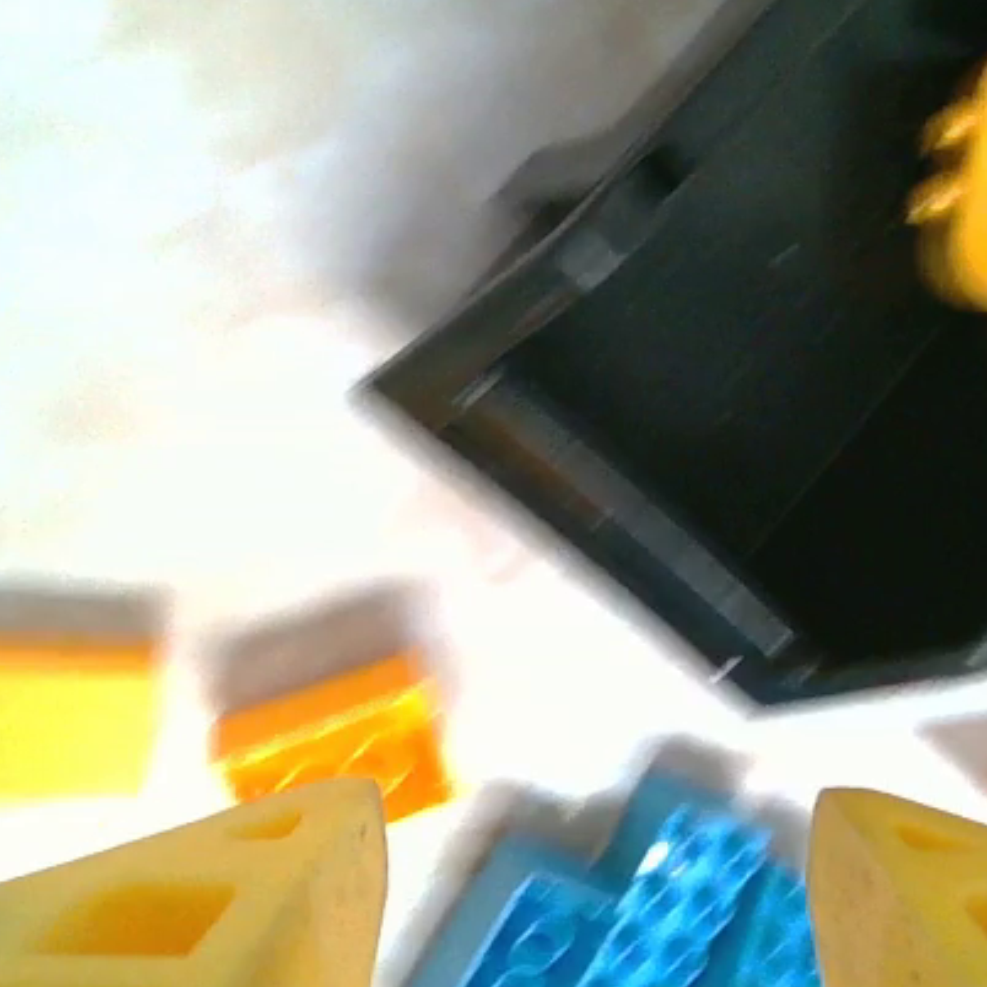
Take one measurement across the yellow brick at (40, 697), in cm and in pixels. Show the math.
True size ≈ 3.1 cm
Edges: (40, 642), (40, 796)
Size in pixels = 796 − 642 = 154 px
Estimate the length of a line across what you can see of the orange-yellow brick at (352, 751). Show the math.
True size ≈ 4.3 cm
Edges: (233, 789), (434, 726)
Size in pixels = √((434 − 233)² + (789 − 726)²) = 211 px
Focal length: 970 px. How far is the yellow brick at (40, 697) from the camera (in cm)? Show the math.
Depth = focal length × true size / size in pixels = 970 × 3.1 / 154 = 19.5 cm
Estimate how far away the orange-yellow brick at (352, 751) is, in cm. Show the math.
Depth = focal length × true size / size in pixels = 970 × 4.3 / 211 = 19.8 cm
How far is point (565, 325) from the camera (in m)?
0.219
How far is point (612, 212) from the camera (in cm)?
13.9
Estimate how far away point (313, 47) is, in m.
0.191
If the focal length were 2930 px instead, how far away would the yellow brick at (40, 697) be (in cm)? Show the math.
Depth = focal length × true size / size in pixels = 2930 × 3.1 / 154 = 59.0 cm
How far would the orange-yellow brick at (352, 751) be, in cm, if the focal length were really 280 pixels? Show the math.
Depth = focal length × true size / size in pixels = 280 × 4.3 / 211 = 5.7 cm
